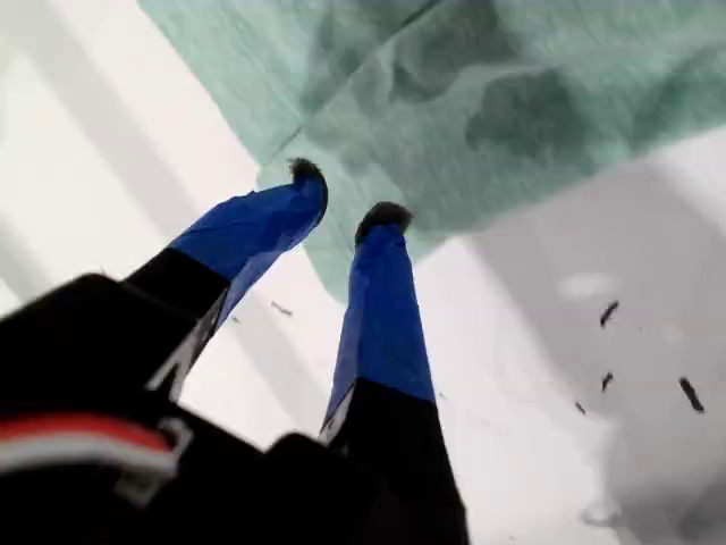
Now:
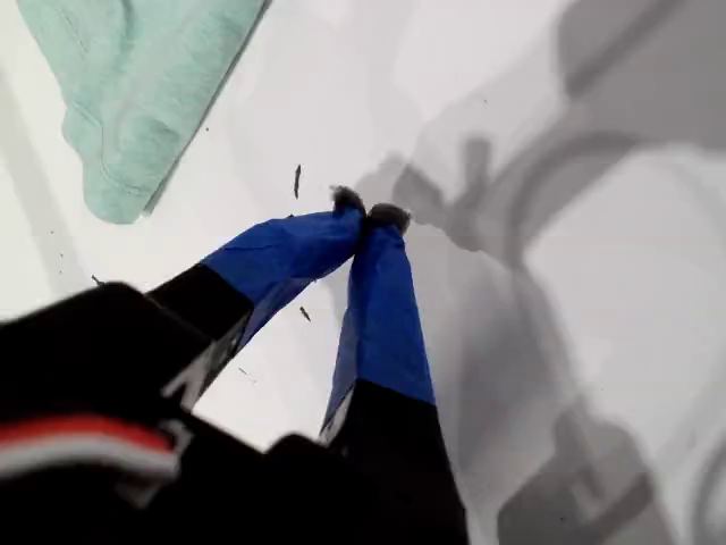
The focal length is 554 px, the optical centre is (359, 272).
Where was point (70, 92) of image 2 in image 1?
[229, 95]
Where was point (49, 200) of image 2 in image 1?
[186, 189]
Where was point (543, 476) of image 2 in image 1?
out of view
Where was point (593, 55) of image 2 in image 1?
out of view
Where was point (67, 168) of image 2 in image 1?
[213, 163]
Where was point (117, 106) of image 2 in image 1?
[317, 134]
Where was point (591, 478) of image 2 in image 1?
out of view
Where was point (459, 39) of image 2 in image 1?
out of view
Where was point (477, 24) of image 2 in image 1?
out of view
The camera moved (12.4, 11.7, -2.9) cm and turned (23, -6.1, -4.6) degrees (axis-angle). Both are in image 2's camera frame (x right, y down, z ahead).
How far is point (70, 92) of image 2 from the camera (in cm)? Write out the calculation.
In image 1: (229, 95)
Lens distortion: small
With the camera's turn undone = (229, 95) rotated by (-23, 6.1, 4.6) degrees = (300, 317)
Disparity in x = 300 − 70 = 230 px
Pixels from centre = 300 − 359 = -59 px
Depth = (focal length × move right − pixels from centre × move ahead) ÷ disparity = (554 × 12.4 − (-59) × (-2.9)) ÷ 230 = (6869.6 − 171.1) ÷ 230 = 6698.5 ÷ 230 = 29.1 cm
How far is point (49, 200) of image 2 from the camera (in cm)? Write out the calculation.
In image 1: (186, 189)
Lens distortion: small
With the camera's turn undone = (186, 189) rotated by (-23, 6.1, 4.6) degrees = (245, 403)
Disparity in y = 403 − 200 = 203 px
Pixels from centre = 403 − 272 = 131 px
Depth = (focal length × move down − pixels from centre × move ahead) ÷ disparity = (554 × 11.7 − 131 × (-2.9)) ÷ 203 = (6481.8 − (-379.9)) ÷ 203 = 6861.7 ÷ 203 = 33.8 cm
